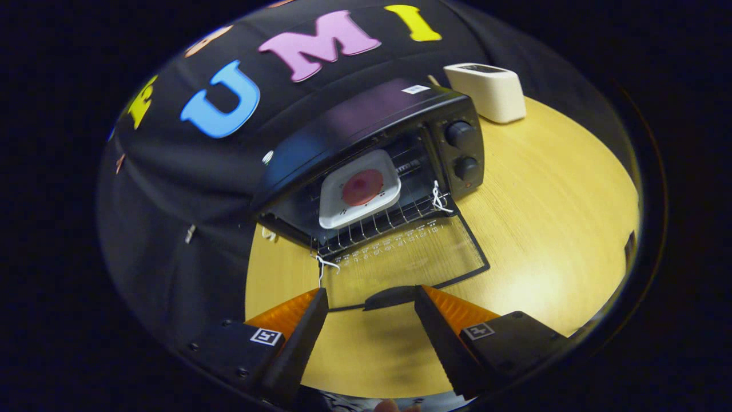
Checking: how far is the black door handle at (390, 297) from my camera right now? Use meters. Answer in JSON.
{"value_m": 0.274}

At what distance from the camera does the black metal toaster oven at (366, 125) appear? Use meters. Answer in JSON.
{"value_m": 0.191}

Determine whether the small white rectangular sticker at (415, 88) or point (327, 267) is closer to the camera. Answer in JSON.
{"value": "small white rectangular sticker at (415, 88)"}

Estimate how far from the lens point (345, 201) is. Use meters. Answer in JSON.
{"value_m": 0.311}

Compute the depth of point (348, 295) in camera coordinates. Use meters. Answer in JSON.
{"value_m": 0.311}

distance camera point (224, 293)
Use meters. Answer in JSON.
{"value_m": 0.572}

